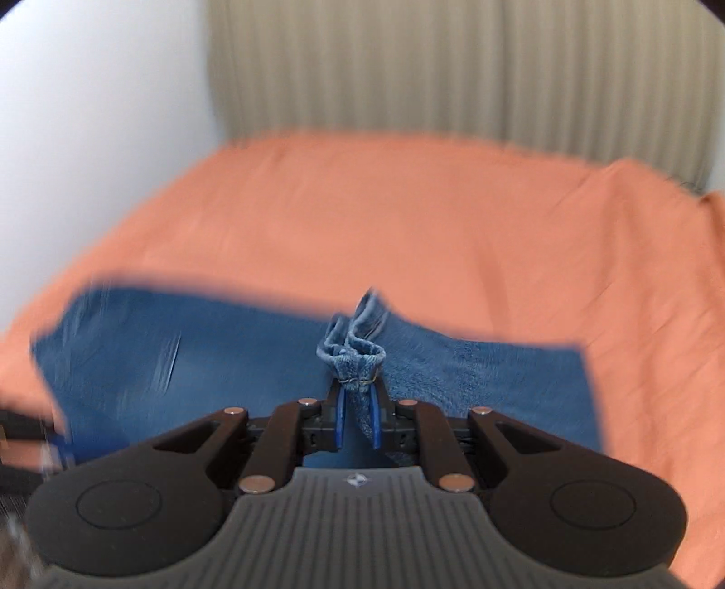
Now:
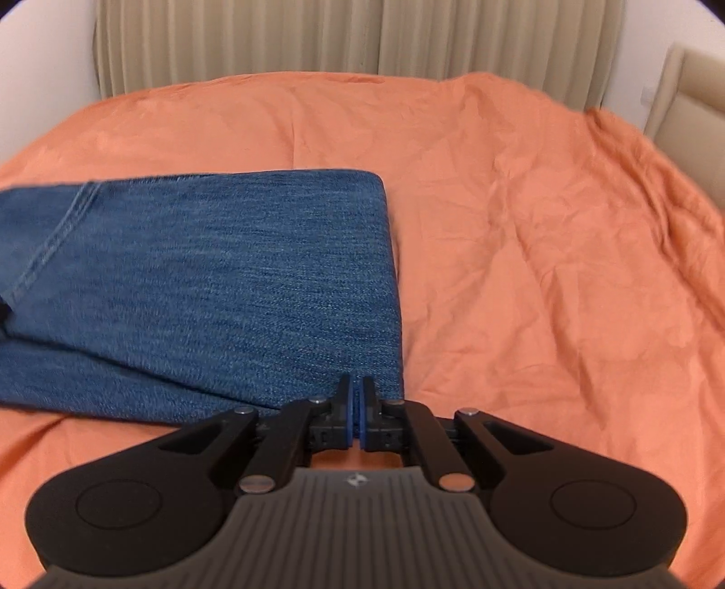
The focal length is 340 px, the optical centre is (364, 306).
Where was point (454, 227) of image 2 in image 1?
[612, 411]
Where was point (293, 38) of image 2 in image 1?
[425, 88]
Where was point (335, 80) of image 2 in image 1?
[491, 170]
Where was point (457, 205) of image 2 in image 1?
[615, 384]
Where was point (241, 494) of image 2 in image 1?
on the gripper
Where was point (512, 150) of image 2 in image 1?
[651, 299]
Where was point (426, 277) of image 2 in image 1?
hidden
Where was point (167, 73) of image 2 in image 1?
[295, 110]
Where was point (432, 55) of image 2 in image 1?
[558, 115]
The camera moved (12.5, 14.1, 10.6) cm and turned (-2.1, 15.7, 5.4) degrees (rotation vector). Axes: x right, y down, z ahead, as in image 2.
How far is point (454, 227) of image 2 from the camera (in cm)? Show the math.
In image 1: (612, 411)
Lens distortion: too large to triangulate
Depth by eye ≈ 24.8 cm
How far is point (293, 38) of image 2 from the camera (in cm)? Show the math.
In image 1: (425, 88)
Lens distortion: too large to triangulate
Depth by eye ≈ 100.2 cm
